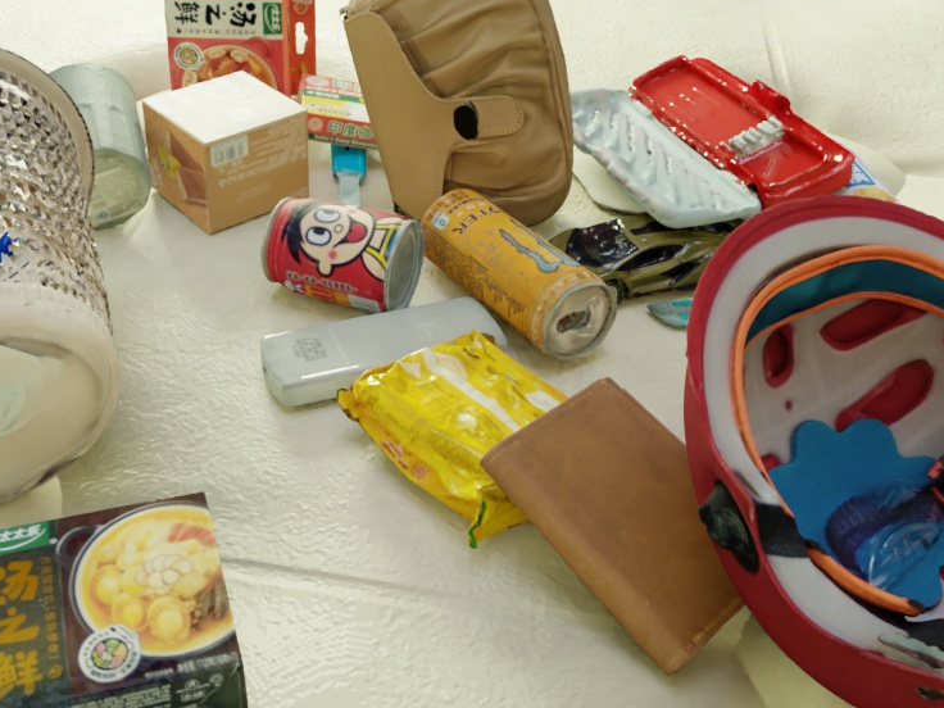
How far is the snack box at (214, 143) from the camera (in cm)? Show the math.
Opposite edges: (147, 153), (308, 153)
Physical size ≈ 12.4 cm
Apparent size = 308 - 147 = 161 px
Focal length ≈ 1180 px
Depth = focal length × physical size / apparent size = 1180 × 12.4 / 161 = 90.9 cm
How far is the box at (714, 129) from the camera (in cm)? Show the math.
Opposite edges: (571, 100), (851, 178)
Physical size ≈ 21.5 cm
Apparent size = √((851 - 571)² + (178 - 100)²) = 291 px
Depth = focal length × physical size / apparent size = 1180 × 21.5 / 291 = 87.2 cm
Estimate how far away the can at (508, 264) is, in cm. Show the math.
Opposite edges: (427, 209), (603, 340)
Physical size ≈ 14.3 cm
Apparent size = √((603 - 427)² + (340 - 209)²) = 219 px
Depth = focal length × physical size / apparent size = 1180 × 14.3 / 219 = 77.1 cm
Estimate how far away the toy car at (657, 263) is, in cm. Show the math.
Opposite edges: (551, 241), (741, 223)
Physical size ≈ 13.1 cm
Apparent size = √((741 - 551)² + (241 - 223)²) = 191 px
Depth = focal length × physical size / apparent size = 1180 × 13.1 / 191 = 80.9 cm
